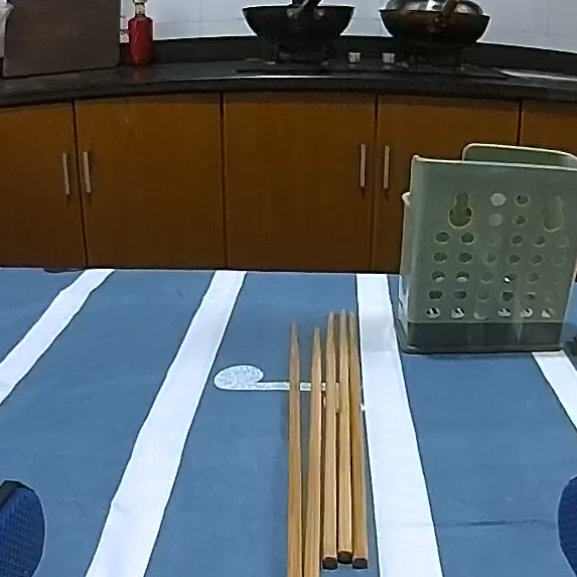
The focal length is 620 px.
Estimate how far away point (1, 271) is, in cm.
58.0
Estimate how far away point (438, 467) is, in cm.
32.4
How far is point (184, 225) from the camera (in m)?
1.57
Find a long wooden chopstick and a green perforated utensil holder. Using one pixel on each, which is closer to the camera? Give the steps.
Long wooden chopstick: at (312, 484), depth ~ 30.4 cm
Green perforated utensil holder: at (496, 221), depth ~ 40.5 cm
Depths: 30.4 < 40.5
Closer: long wooden chopstick
